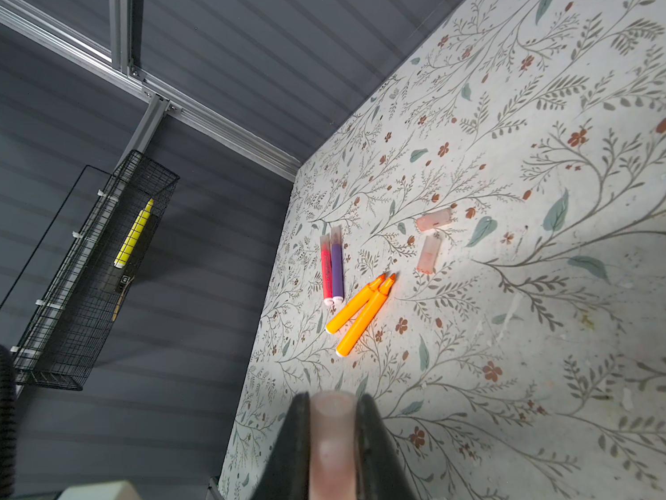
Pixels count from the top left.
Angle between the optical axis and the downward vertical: 63°
